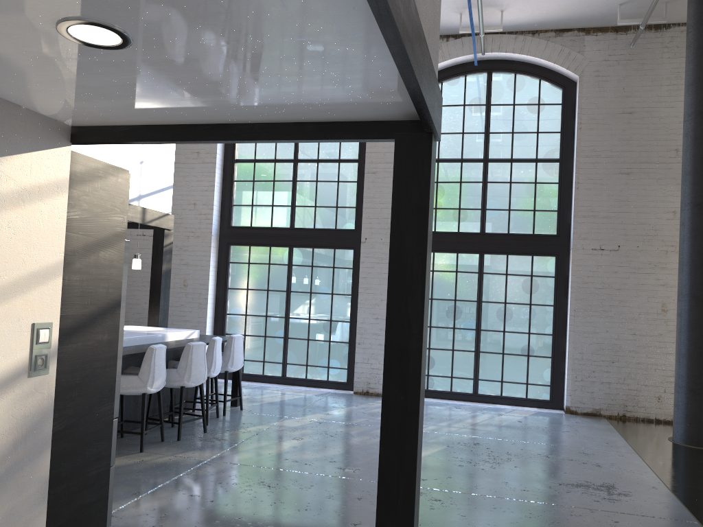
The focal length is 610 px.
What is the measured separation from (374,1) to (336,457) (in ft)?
15.7

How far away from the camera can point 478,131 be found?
9194 millimetres

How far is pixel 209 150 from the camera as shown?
990 centimetres

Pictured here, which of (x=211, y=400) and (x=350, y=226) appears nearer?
(x=211, y=400)

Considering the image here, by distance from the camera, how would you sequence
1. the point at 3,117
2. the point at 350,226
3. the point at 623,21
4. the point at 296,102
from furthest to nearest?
the point at 350,226
the point at 623,21
the point at 3,117
the point at 296,102

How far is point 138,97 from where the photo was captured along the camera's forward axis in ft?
8.33

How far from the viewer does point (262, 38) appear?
188 centimetres

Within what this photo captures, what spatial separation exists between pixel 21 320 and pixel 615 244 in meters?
7.60

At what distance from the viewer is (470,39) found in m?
8.96

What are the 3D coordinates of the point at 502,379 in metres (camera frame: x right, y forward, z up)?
(2.22, 8.95, -1.57)

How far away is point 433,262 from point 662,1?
178 inches

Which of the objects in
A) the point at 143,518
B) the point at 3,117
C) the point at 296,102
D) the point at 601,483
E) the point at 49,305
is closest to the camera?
the point at 296,102

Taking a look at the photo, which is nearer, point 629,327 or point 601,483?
point 601,483

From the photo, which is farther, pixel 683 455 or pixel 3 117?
pixel 683 455

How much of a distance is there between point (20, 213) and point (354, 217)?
276 inches

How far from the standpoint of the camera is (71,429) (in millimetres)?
3292

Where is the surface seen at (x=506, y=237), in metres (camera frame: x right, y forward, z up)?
(2.29, 8.97, 0.53)

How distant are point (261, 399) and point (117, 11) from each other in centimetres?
706

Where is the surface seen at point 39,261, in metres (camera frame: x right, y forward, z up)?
(-1.49, 2.91, 0.05)

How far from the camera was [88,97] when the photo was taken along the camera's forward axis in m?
2.58

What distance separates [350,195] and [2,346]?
23.8 feet

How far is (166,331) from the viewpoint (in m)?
7.08

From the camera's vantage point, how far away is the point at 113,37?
6.29ft
